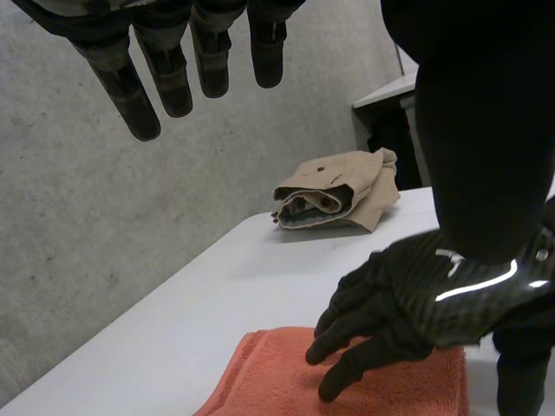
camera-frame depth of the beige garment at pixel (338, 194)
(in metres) Estimated at 0.605 m.
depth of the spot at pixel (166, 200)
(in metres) Estimated at 0.801 m.
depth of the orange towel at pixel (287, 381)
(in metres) Estimated at 0.315 m.
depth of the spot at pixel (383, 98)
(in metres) Estimated at 1.642 m.
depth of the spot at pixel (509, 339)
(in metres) Estimated at 0.197 m.
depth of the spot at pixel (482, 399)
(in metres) Estimated at 0.270 m.
